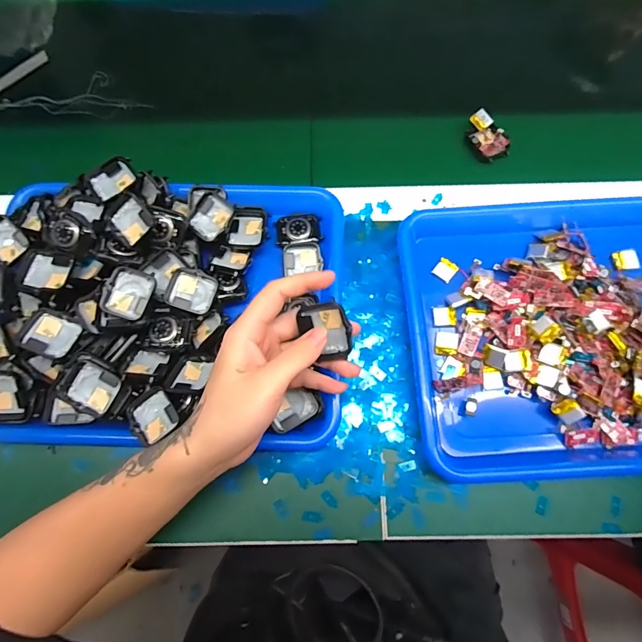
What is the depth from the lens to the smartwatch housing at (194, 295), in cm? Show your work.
Opposite edges: (169, 282), (213, 299)
True size across the line of sight ≈ 4.4 cm
Apparent size = √((213 − 169)² + (299 − 282)²) = 47 px
Focal length ≈ 390 px
Depth = focal length × true size ÷ apparent size = 390 × 4.4 ÷ 47 = 36.5 cm
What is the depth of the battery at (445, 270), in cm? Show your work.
Opposite edges: (436, 264), (454, 276)
True size across the line of sight ≈ 2.2 cm
Apparent size = √((454 − 436)² + (276 − 264)²) = 22 px
Depth = focal length × true size ÷ apparent size = 390 × 2.2 ÷ 22 = 39.0 cm
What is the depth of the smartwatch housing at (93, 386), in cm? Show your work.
Opposite edges: (64, 371), (113, 402)
True size across the line of sight ≈ 4.8 cm
Apparent size = √((113 − 64)² + (402 − 371)²) = 58 px
Depth = focal length × true size ÷ apparent size = 390 × 4.8 ÷ 58 = 32.3 cm
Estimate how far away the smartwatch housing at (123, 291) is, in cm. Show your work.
Opposite edges: (136, 269), (117, 317)
True size across the line of sight ≈ 4.5 cm
Apparent size = √((136 − 117)² + (317 − 269)²) = 52 px
Depth = focal length × true size ÷ apparent size = 390 × 4.5 ÷ 52 = 33.8 cm
